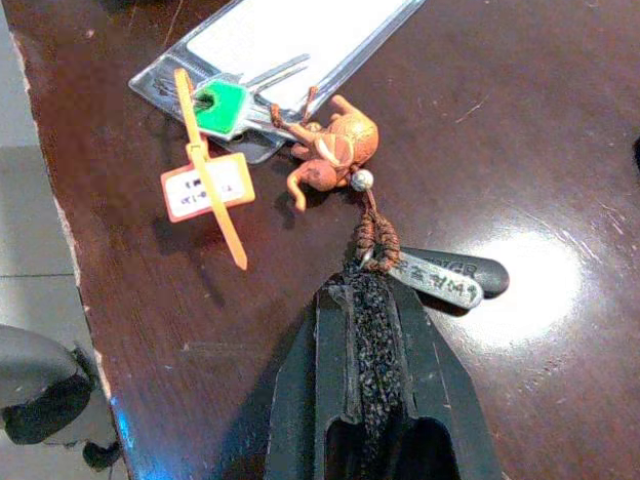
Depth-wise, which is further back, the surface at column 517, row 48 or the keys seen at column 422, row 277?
the surface at column 517, row 48
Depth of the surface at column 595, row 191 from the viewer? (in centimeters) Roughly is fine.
about 13 cm
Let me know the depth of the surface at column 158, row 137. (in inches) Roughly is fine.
about 6 in
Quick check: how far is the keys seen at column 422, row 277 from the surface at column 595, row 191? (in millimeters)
about 74 mm
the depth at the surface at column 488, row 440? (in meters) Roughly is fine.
about 0.06 m
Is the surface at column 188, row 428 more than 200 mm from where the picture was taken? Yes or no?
no
